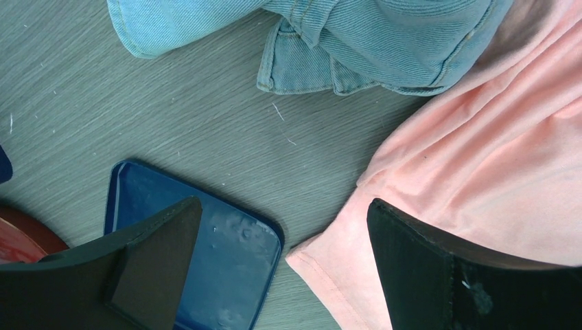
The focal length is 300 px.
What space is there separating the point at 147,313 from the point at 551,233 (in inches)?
9.97

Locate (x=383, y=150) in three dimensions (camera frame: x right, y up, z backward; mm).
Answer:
(66, 12, -203)

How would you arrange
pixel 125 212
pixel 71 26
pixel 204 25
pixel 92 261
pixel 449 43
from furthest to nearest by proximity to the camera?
1. pixel 125 212
2. pixel 71 26
3. pixel 204 25
4. pixel 449 43
5. pixel 92 261

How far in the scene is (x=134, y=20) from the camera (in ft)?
0.653

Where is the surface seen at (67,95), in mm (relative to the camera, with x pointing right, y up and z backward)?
(-219, 73, -293)

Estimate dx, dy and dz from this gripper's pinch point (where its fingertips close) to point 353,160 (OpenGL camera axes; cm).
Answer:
(5.5, 2.4, -8.3)

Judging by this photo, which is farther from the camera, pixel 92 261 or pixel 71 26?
pixel 71 26

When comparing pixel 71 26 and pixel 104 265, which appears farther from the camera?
pixel 71 26

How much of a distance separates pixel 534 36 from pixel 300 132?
0.151 m

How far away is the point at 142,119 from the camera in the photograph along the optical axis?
10.88 inches

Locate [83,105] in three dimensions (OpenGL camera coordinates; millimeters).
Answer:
(-202, 62, -291)

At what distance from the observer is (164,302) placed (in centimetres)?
10.8

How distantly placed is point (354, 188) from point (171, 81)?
18.0 centimetres

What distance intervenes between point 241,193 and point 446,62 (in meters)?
0.189

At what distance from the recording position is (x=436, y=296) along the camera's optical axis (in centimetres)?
8.1

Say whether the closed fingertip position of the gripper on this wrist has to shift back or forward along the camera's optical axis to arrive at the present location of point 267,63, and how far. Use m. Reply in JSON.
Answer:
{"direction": "forward", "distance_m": 0.050}

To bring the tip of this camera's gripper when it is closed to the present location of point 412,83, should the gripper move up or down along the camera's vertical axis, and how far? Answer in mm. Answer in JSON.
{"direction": "up", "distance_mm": 64}

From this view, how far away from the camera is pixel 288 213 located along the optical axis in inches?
10.35

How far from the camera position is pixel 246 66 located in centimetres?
23.4

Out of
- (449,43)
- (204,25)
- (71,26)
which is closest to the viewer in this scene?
(449,43)

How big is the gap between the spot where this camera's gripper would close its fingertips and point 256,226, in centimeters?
13.1

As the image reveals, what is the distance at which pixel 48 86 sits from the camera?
0.296m

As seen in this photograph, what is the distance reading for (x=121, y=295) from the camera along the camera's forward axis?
80mm

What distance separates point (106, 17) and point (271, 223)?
0.758 feet

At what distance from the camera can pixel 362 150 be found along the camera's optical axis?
0.749 feet

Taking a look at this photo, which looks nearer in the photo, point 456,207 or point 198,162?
point 456,207

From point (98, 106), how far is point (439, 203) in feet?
1.034
